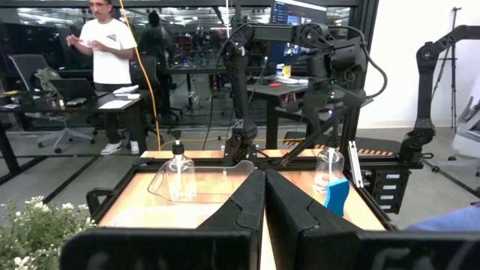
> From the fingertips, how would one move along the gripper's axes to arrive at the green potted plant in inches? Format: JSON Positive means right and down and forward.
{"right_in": -11.1, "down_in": 6.6, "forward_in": 6.5}
